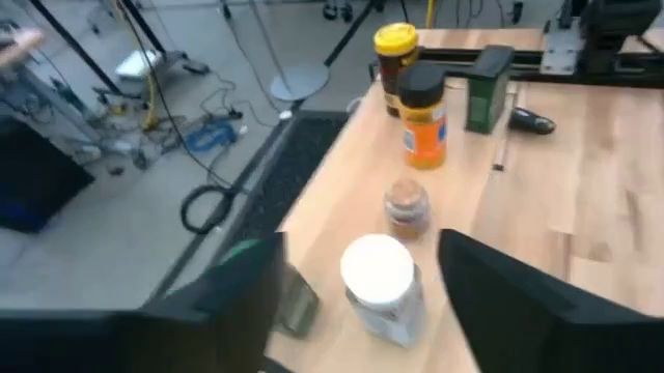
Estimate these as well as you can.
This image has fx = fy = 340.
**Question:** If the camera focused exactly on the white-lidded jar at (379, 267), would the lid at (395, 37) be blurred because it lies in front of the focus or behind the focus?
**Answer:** Behind the focus

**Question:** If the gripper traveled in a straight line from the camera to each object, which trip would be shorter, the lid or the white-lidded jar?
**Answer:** The white-lidded jar

